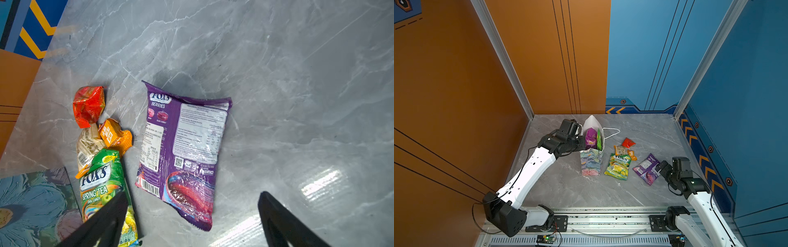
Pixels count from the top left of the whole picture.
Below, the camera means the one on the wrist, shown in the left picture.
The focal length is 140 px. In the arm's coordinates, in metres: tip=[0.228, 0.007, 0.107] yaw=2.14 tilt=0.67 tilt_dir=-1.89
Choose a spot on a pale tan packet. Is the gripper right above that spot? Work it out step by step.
Pale tan packet: at (87, 145)
Spot straight below the gripper: (224, 163)
Offset right in the image ≈ -0.264 m
Offset up in the image ≈ 0.010 m
Image right, in the arm's axes = (cos(yaw), sin(yaw)) = (cos(2.14), sin(2.14)) = (-0.539, 0.842)
Image up, in the arm's axes = (-sin(yaw), cos(yaw)) = (-0.842, -0.539)
Move = offset right × image right + offset up × image up = -0.264 × (-0.539, 0.842) + 0.010 × (-0.842, -0.539) = (0.134, -0.228) m
Goal = tip + move = (0.228, 0.007) + (0.134, -0.228) = (0.362, -0.221) m
Length of the move = √(0.134² + (-0.228)²) = 0.264 m
Lined up (within 0.02 m)? 0.264 ≥ 0.02, so no
